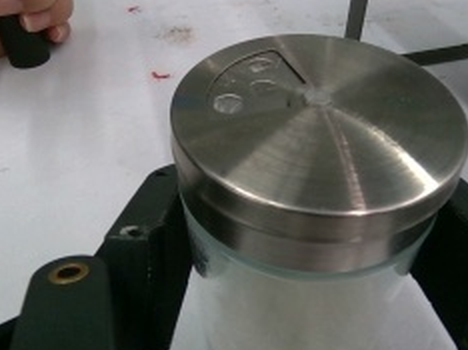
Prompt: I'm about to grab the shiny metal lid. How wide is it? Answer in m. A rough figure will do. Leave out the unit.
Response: 0.04

